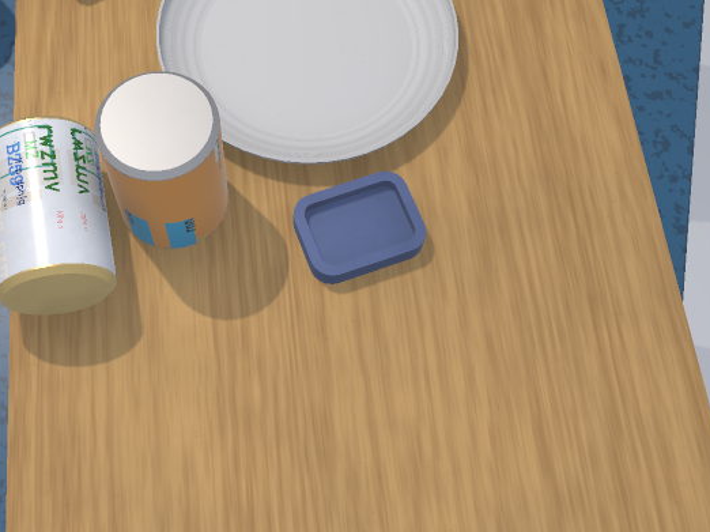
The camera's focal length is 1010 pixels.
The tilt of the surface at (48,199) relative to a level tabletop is 11°.
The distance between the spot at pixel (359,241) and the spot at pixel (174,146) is 15 cm.
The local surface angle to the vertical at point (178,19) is 64°.
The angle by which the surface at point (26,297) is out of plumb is 0°.
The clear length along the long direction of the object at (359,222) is 7 cm.
